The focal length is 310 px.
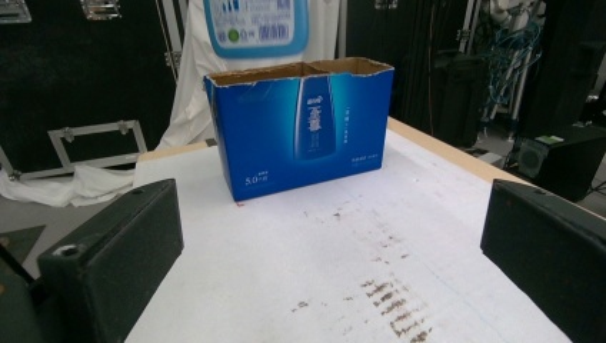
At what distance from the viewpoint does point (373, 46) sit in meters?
1.763

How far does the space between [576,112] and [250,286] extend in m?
2.562

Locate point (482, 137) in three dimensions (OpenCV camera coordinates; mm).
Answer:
(1294, -239, 2226)

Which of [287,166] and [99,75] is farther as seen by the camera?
[99,75]

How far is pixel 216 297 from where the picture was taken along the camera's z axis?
29.8 centimetres

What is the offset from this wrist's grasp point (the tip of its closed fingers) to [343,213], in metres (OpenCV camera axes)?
(0.045, 0.049, 0.296)

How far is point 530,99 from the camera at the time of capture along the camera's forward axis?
6.590 feet

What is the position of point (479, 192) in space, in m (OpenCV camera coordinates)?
(0.252, 0.030, 0.441)

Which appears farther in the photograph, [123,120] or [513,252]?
[123,120]

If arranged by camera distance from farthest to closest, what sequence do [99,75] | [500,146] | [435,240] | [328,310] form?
[500,146]
[99,75]
[435,240]
[328,310]

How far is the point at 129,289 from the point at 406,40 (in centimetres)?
180.0

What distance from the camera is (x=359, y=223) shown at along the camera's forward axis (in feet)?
1.277

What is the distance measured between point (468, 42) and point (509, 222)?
2.612 meters

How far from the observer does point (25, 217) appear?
1.611 metres

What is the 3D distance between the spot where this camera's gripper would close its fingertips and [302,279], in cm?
22.7

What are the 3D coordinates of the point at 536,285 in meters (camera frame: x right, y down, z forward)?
(0.056, 0.027, 0.073)

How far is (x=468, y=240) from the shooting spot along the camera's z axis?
35.4cm

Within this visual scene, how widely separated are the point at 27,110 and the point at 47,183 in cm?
42.1

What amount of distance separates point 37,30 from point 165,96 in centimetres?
62.0

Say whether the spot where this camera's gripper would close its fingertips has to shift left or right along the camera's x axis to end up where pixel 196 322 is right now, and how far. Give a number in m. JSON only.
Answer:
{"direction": "left", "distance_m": 0.103}

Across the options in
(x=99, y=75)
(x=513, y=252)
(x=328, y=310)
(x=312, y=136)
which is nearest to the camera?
(x=513, y=252)

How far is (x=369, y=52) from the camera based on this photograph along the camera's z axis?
5.876ft

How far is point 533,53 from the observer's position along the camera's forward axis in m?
1.976

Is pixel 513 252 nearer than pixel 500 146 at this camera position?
Yes

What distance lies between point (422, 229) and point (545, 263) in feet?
1.055

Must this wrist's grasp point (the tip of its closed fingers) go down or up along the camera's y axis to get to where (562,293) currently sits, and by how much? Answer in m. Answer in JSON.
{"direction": "down", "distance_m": 0.020}

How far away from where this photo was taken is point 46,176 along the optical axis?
1823 mm
